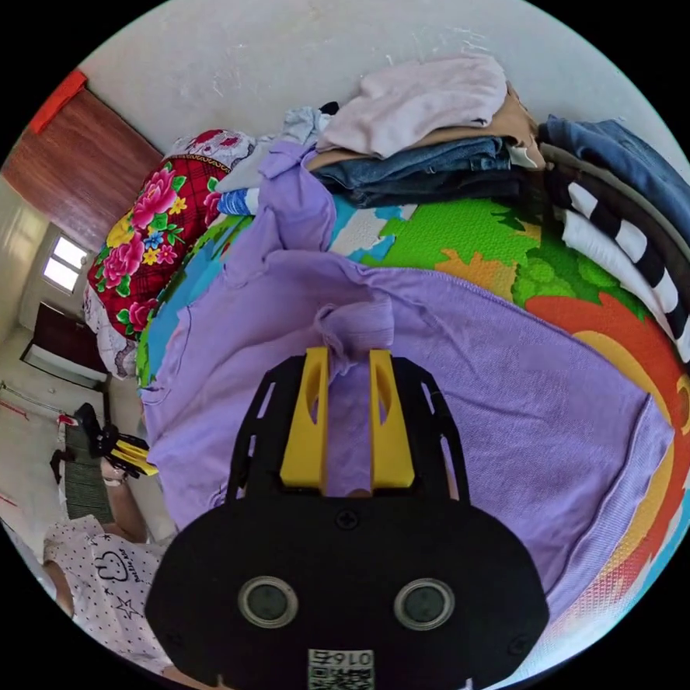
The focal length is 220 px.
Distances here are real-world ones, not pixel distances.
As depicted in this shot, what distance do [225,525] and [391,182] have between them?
39.8cm

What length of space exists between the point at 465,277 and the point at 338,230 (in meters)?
0.233

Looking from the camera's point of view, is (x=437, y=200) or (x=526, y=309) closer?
(x=526, y=309)

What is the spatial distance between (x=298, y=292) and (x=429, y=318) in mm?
184

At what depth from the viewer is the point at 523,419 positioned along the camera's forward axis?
14.6 cm

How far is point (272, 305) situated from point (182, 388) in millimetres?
267

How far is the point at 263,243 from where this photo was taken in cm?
35.3

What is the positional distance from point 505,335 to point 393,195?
0.282 meters

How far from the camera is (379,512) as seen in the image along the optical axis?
0.147 ft

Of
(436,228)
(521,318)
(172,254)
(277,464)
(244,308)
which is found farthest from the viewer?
(172,254)

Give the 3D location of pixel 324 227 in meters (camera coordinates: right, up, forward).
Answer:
(-0.037, 0.211, 0.361)

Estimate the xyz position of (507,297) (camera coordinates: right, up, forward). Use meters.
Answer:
(0.178, 0.053, 0.197)

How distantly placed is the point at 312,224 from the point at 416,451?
0.411 m

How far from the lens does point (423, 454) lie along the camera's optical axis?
64 mm

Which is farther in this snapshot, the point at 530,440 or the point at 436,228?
the point at 436,228

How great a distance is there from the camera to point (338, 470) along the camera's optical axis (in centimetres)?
19.8

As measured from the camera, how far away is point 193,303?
457 mm

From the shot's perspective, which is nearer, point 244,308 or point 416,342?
point 416,342

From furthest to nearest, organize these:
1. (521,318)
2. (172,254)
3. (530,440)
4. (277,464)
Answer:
(172,254), (521,318), (530,440), (277,464)

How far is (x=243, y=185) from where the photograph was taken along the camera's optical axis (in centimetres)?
46.5

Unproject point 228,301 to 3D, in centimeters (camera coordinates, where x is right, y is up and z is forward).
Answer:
(-22.4, 8.5, 38.3)

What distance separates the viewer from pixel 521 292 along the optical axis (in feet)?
0.630

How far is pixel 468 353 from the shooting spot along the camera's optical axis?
0.619 feet
